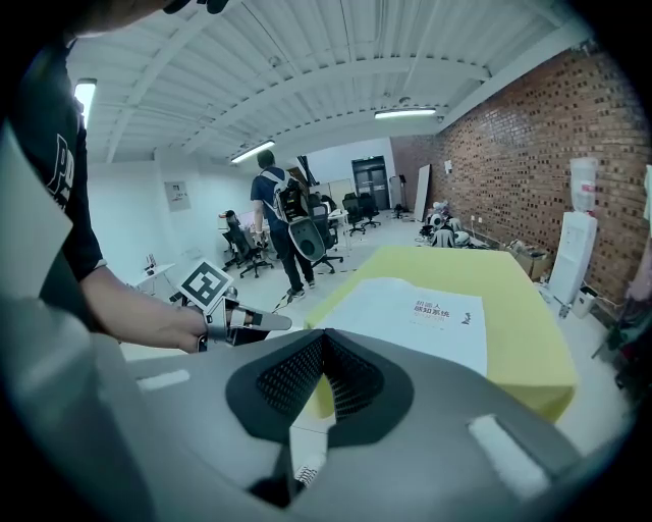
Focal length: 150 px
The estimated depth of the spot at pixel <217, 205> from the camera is 319 cm.
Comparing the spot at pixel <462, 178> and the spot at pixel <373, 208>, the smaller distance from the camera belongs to the spot at pixel <462, 178>.
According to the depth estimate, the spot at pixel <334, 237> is 229 cm from the camera.
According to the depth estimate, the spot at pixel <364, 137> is 326 cm from the camera.
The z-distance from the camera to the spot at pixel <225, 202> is 346 cm.
